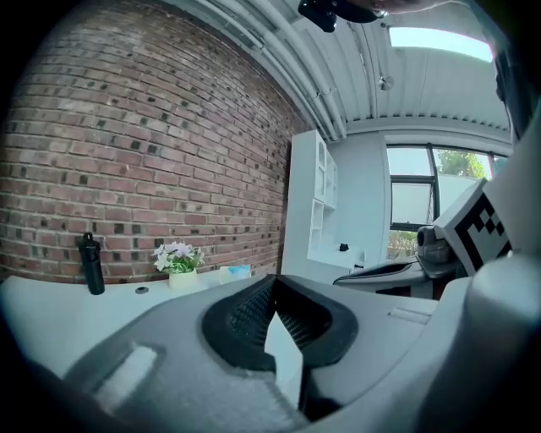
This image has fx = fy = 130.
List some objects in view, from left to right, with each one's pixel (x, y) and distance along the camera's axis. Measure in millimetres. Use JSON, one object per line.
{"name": "potted flower plant", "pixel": [180, 261], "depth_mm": 423}
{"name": "white shelf cabinet", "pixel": [310, 248], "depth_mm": 1009}

